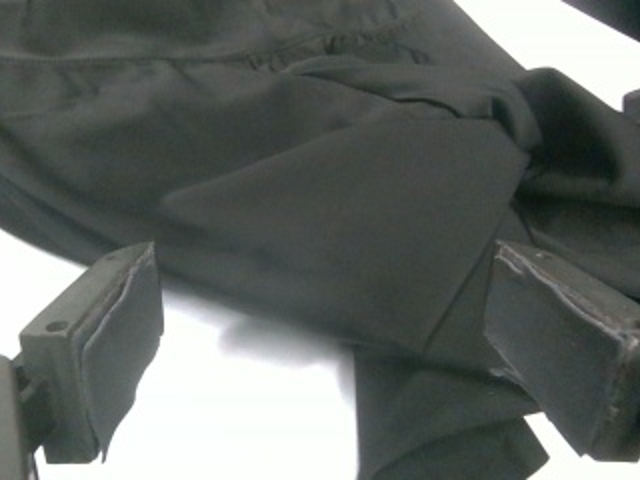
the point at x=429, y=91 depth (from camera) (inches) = 7
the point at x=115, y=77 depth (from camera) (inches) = 8
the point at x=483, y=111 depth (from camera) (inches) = 7
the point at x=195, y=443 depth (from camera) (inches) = 5
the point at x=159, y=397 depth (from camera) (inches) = 5
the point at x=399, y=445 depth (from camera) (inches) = 5
